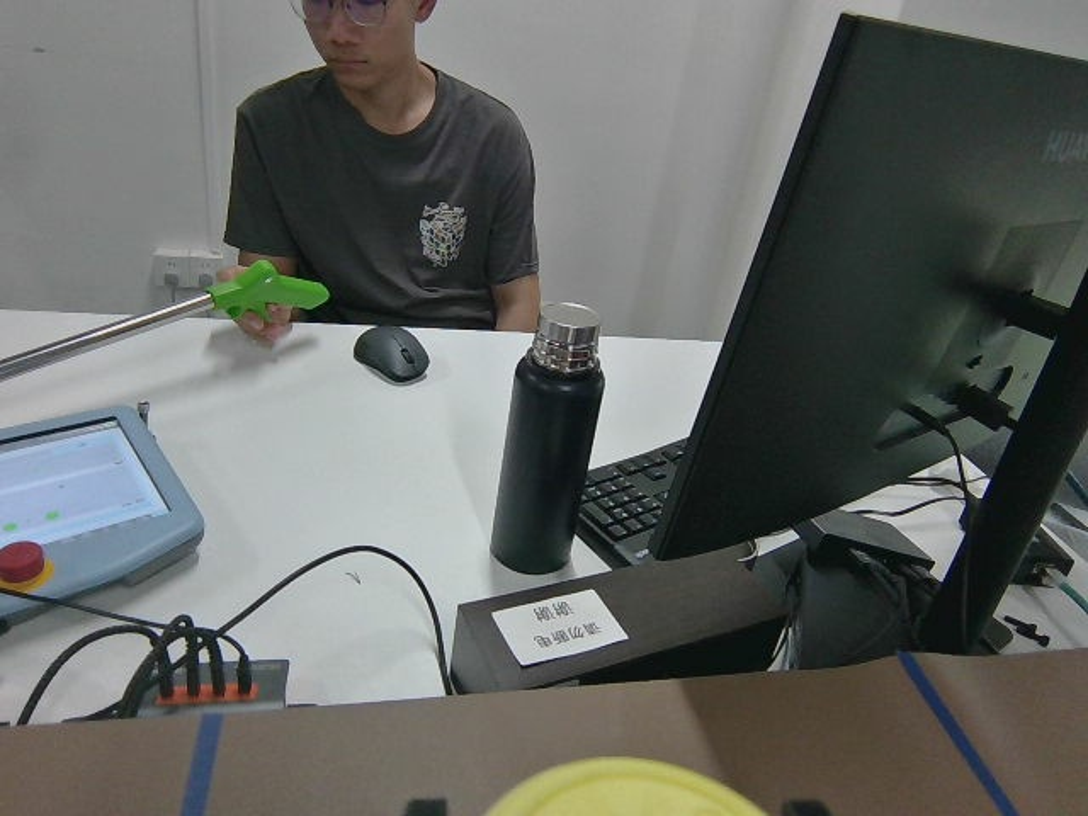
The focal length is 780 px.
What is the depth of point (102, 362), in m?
0.856
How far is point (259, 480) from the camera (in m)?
0.717
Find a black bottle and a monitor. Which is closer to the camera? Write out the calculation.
Black bottle: at (556, 378), depth ~ 58.3 cm
Monitor: at (923, 230), depth ~ 43.5 cm
Compare the depths: 43.5 < 58.3
Answer: monitor
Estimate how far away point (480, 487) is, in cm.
76.0
